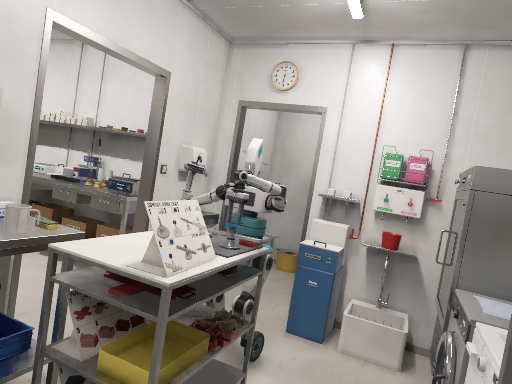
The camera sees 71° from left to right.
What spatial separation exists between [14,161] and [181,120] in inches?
62.94

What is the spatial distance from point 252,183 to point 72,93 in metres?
4.036

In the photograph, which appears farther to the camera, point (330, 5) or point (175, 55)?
point (175, 55)

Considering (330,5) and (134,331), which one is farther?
(330,5)

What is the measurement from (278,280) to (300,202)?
1.306 metres

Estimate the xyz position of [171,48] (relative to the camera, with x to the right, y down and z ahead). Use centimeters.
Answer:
(-73.3, -124.4, 313.0)

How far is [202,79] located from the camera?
3.629 meters

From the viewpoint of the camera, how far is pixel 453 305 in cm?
210.1

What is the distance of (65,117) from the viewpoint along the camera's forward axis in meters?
4.691

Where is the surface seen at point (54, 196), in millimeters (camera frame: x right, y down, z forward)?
(-2295, 51, 4111)

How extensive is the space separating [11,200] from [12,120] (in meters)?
0.459

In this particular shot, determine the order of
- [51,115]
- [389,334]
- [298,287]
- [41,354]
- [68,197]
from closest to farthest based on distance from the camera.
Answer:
1. [41,354]
2. [389,334]
3. [298,287]
4. [68,197]
5. [51,115]

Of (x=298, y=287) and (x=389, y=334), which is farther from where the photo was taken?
(x=298, y=287)

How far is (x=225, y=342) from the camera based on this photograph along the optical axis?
1.912 metres

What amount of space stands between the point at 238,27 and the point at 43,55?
6.562ft

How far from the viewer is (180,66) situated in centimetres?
328.1

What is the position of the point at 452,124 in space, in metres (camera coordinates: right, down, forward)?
(1.693, -0.582, 3.111)

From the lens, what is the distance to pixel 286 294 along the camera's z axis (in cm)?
422.8

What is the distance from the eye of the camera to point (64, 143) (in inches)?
195.46

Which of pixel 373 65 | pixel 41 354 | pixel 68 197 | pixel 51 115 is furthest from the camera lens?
pixel 51 115

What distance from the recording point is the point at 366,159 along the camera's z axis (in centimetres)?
338.7

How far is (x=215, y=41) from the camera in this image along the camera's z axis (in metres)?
3.726

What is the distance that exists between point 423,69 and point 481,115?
62.8 centimetres
